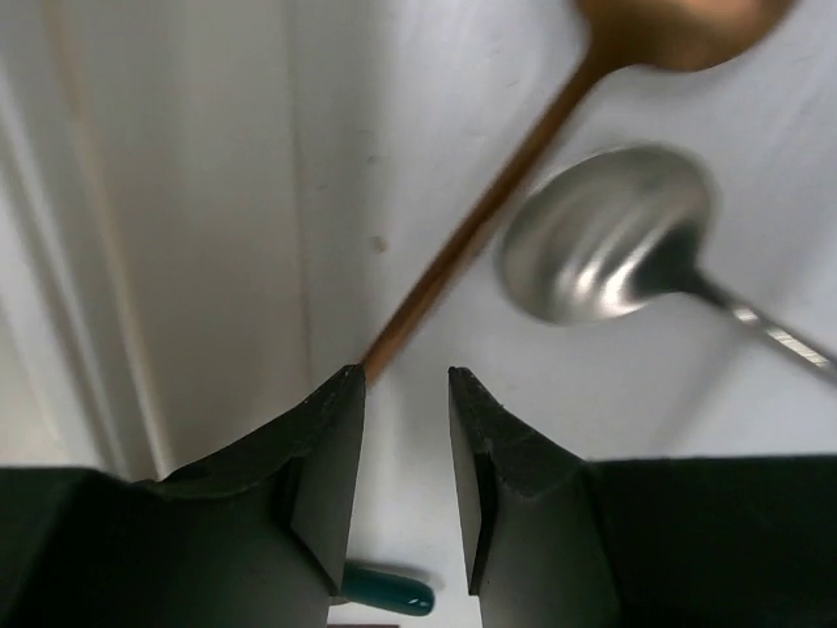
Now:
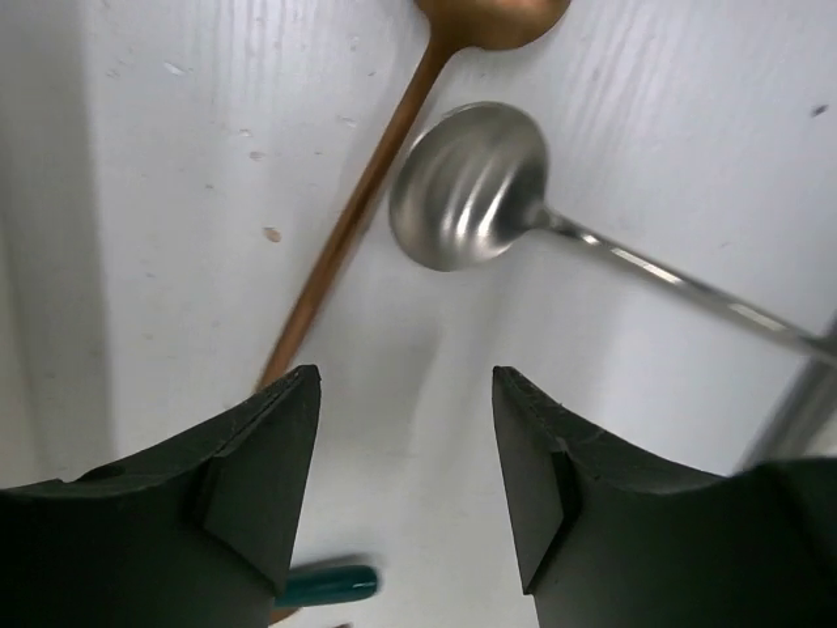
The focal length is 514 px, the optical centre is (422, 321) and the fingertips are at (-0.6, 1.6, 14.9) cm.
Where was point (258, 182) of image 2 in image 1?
[370, 187]
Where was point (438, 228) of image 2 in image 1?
[556, 275]
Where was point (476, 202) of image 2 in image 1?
[611, 253]
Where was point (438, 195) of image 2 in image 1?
[563, 239]
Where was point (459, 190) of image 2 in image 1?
[590, 238]
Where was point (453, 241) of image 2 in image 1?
[572, 292]
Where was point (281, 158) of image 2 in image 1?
[398, 166]
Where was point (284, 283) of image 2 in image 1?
[382, 298]
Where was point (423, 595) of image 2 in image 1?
out of view
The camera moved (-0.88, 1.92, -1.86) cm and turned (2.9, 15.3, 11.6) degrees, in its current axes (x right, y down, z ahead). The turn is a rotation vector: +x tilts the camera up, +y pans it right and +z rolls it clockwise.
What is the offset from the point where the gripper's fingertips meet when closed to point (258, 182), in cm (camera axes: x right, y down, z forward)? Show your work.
Match in image 1: (370, 187)
Lens distortion: small
Corrected for the turn = (370, 187) rotated by (-2.9, -15.3, -11.6) degrees = (201, 234)
Disparity in x = 201 - 258 = -57 px
Pixels from centre = 201 - 422 = -221 px
Depth = (focal length × move right - pixels from centre × move ahead) / disparity = (514 × (-0.88) - (-221) × (-1.86)) / (-57) = (-452.32 - 411.06) / (-57) = -863.38 / (-57) = 15.1 cm
Right of the camera = (x - centre x) × depth / focal length = (258 - 422) × 15.1 / 514 = -4.8 cm
Down from the camera = (y - centre y) × depth / focal length = (182 - 321) × 15.1 / 514 = -4.1 cm
From the fingertips = (right, down, depth) - fingertips = (-4.8, -4.1, 15.1) - (-0.6, 1.6, 14.9) = (-4.2, -5.7, 0.2) cm
Between the fingers? no
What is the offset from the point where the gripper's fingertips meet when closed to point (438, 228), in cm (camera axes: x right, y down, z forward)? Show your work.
Match in image 1: (556, 275)
Lens distortion: small
Corrected for the turn = (556, 275) rotated by (-2.9, -15.3, -11.6) degrees = (408, 291)
Disparity in y = 291 - 228 = 63 px
Pixels from centre = 291 - 321 = -30 px
Depth = (focal length × move down - pixels from centre × move ahead) / disparity = (514 × 1.92 - (-30) × (-1.86)) / 63 = (986.88 - 55.8) / 63 = 931.08 / 63 = 14.8 cm
Right of the camera = (x - centre x) × depth / focal length = (438 - 422) × 14.8 / 514 = 0.5 cm
Down from the camera = (y - centre y) × depth / focal length = (228 - 321) × 14.8 / 514 = -2.7 cm
From the fingertips = (right, down, depth) - fingertips = (0.5, -2.7, 14.8) - (-0.6, 1.6, 14.9) = (1.1, -4.3, -0.1) cm
Between the fingers? no
